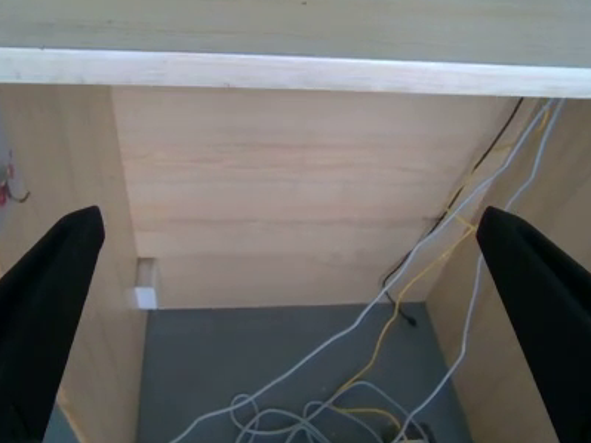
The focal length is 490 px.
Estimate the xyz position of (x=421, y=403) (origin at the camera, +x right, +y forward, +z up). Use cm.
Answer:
(28.3, 112.5, -41.9)

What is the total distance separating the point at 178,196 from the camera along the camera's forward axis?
925mm

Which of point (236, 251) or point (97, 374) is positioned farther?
point (236, 251)

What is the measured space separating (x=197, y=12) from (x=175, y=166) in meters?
0.618

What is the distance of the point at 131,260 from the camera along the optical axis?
0.935 m

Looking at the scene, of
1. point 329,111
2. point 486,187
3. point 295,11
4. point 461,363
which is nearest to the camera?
point 295,11

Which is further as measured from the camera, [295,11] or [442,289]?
[442,289]

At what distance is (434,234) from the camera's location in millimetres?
1105

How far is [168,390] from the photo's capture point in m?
1.045

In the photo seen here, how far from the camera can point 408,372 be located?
1172 millimetres

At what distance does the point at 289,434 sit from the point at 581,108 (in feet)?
2.695

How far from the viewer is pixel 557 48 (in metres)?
0.303

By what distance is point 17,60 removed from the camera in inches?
9.29

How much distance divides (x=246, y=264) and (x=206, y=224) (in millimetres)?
163

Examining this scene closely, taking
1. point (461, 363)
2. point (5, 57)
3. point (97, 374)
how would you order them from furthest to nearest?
point (461, 363) > point (97, 374) > point (5, 57)

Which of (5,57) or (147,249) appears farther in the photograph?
(147,249)

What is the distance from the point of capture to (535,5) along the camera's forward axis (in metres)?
0.340

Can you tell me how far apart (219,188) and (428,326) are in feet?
2.187

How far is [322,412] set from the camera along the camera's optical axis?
1.077 meters

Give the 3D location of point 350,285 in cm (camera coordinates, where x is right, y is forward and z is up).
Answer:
(12.9, 122.3, -16.1)

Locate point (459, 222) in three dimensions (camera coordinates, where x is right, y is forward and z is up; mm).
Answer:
(350, 1088, -6)

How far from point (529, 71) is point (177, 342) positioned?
0.995 m

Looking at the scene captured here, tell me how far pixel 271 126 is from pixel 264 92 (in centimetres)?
6.6
